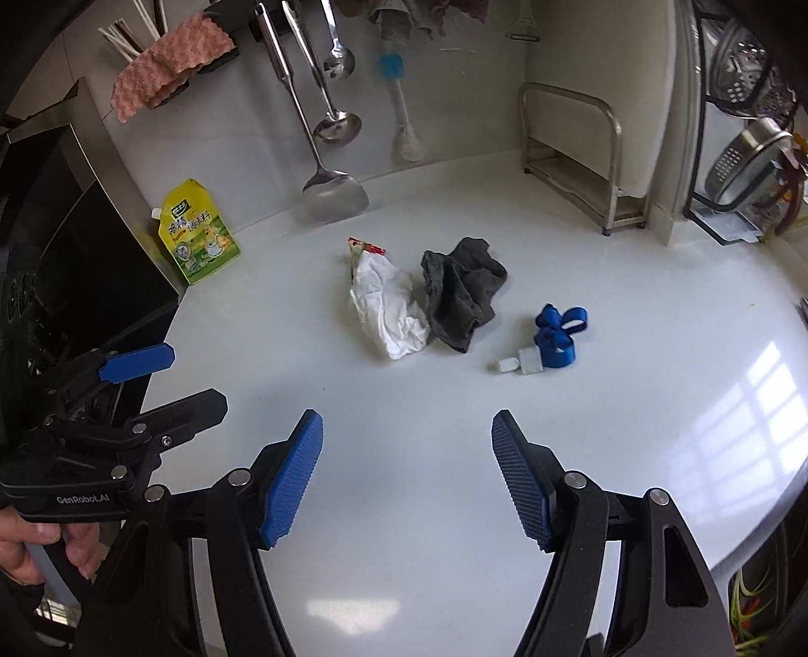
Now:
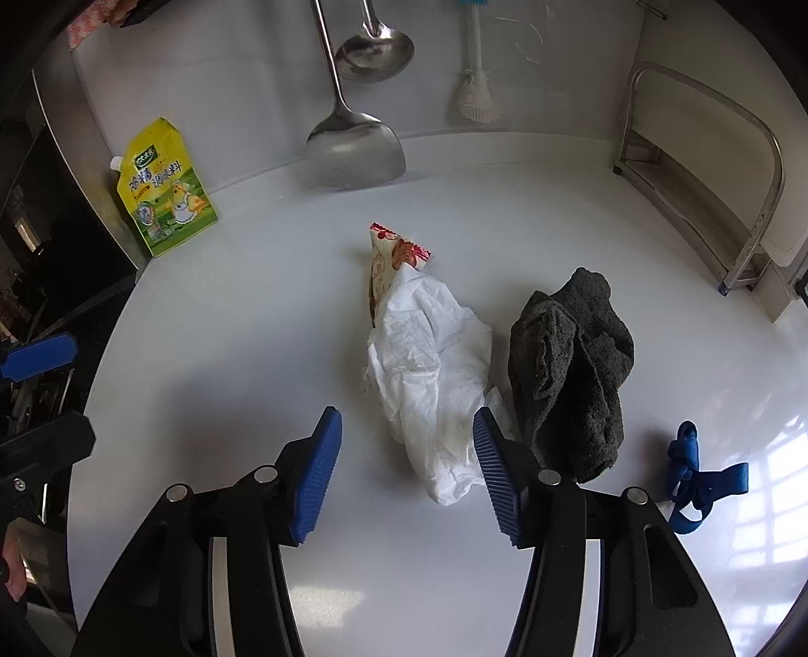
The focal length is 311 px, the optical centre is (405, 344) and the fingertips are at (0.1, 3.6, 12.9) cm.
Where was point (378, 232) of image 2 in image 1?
[352, 242]
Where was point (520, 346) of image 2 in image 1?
[423, 277]
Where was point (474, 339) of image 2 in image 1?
[402, 280]
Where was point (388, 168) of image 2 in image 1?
[357, 203]
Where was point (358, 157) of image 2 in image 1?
[337, 198]
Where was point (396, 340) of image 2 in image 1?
[362, 284]
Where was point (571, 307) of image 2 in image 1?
[456, 256]
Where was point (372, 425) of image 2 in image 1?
[356, 335]
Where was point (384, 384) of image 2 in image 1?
[358, 305]
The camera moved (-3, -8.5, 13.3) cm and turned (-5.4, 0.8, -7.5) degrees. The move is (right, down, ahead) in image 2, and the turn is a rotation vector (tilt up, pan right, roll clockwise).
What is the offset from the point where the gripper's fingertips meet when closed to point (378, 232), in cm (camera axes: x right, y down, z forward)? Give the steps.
In image 1: (352, 242)
Lens distortion: too large to triangulate
Depth by eye: about 20.7 cm
Right of the camera: about -1.9 cm
Down from the camera: about -7.8 cm
From the fingertips = (right, down, depth) - fingertips = (-1.9, -7.8, 20.7) - (0.1, 3.6, 12.9) = (-2.0, -11.4, 7.8) cm
Between the fingers? no
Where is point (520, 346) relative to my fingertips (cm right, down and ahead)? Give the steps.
In image 1: (423, 277)
Lens distortion: small
Corrected for the turn = (423, 277) rotated by (5.4, -0.8, 7.5) degrees = (430, 249)
Shift in y = 249 - 346 = -97 px
Pixels from centre = 249 - 344 = -95 px
Depth = (focal length * move down - pixels from centre * move ahead) / shift = (311 * (-8.5) - (-95) * 13.3) / (-97) = (-2643.5 - (-1263.5)) / (-97) = -1380 / (-97) = 14.2 cm
Right of the camera: about 5.5 cm
Down from the camera: about 0.1 cm
From the fingertips = (right, down, depth) - fingertips = (5.5, 0.1, 14.2) - (0.1, 3.6, 12.9) = (5.4, -3.5, 1.3) cm
Between the fingers? no
